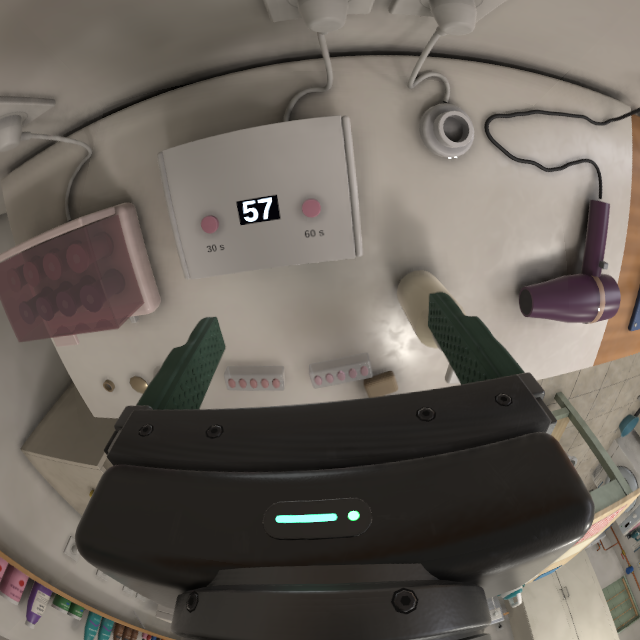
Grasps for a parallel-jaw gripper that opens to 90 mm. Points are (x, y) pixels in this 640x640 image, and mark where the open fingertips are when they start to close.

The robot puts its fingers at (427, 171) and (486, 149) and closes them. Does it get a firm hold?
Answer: No

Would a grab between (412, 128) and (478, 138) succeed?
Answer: Yes

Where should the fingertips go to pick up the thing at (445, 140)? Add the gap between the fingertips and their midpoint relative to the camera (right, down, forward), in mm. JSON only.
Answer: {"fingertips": [[434, 96], [455, 166]], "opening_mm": 90, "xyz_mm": [149, -223, 309]}

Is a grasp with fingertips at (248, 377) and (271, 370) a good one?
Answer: No

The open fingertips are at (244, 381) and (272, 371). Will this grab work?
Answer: No

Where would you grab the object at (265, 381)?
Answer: [[258, 393], [267, 357]]

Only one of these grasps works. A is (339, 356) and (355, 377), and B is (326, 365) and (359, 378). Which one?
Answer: A

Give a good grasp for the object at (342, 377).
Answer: [[337, 351], [355, 383]]

